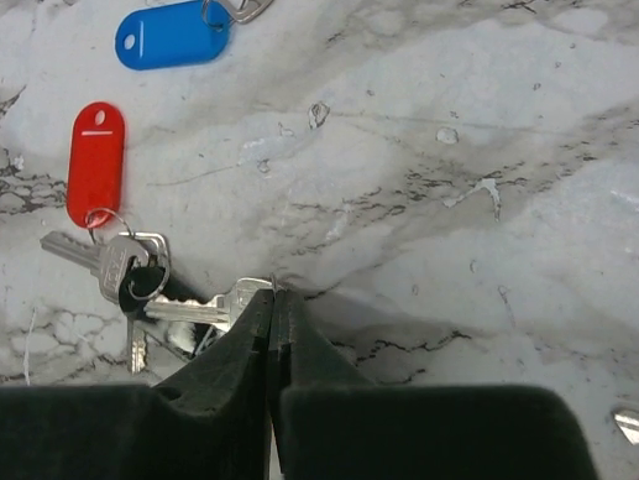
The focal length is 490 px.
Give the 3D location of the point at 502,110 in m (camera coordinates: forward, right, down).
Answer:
(0.143, 0.053, -0.038)

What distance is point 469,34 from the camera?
14.6cm

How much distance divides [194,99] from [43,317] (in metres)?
0.11

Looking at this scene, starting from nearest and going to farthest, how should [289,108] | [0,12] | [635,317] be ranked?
[635,317], [289,108], [0,12]

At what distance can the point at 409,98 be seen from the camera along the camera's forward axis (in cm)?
15.1

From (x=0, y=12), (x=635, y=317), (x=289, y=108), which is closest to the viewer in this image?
(x=635, y=317)

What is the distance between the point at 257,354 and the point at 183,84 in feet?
0.39

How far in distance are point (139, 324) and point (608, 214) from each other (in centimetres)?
15.7

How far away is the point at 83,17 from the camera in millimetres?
188

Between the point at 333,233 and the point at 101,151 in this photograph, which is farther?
the point at 101,151

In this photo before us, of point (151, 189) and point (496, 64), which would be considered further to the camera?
point (151, 189)

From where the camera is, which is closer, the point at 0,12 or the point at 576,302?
the point at 576,302

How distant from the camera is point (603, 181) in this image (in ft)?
0.44

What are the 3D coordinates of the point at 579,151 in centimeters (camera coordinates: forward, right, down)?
(13.7, 7.2, -2.5)

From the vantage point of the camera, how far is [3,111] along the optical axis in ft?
0.66

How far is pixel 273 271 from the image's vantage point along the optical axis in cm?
16.3

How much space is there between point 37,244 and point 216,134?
9.2 cm

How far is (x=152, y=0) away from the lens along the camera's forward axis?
17.8 cm

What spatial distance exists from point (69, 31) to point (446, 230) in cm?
16.6

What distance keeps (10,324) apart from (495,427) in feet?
0.72

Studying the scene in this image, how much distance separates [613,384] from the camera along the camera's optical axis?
13.4 cm

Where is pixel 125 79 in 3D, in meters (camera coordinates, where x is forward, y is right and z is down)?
(0.182, -0.074, -0.061)

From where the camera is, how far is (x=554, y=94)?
13.9cm
